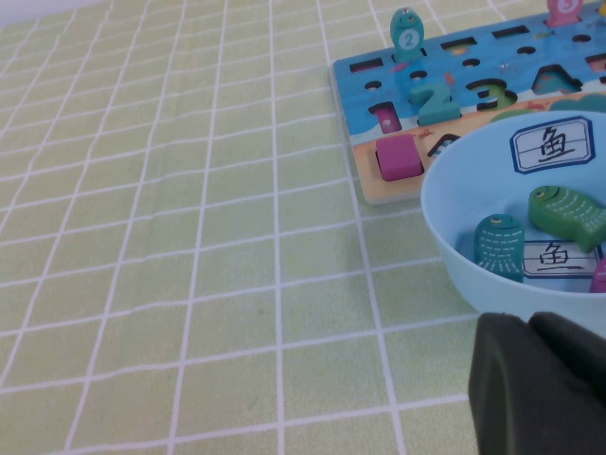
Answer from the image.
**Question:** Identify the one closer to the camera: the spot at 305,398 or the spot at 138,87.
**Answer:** the spot at 305,398

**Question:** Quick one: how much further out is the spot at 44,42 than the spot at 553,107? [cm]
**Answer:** 35.5 centimetres

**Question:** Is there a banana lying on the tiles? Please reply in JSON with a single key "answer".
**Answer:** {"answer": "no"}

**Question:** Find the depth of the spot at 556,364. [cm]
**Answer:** 9.3 centimetres

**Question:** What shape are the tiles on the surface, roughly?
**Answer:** Roughly rectangular

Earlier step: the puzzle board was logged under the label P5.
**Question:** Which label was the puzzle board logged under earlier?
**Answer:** P5

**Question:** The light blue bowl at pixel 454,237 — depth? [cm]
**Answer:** 32.0 centimetres

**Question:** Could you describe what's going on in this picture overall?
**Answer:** A pale blue bowl holding a few colorful pieces and cards with a Chinese character sits on a beige tiled surface. Behind it is a wooden puzzle board with a blue top and brightly colored pieces. Part of a dark gripper shows at the lower right.

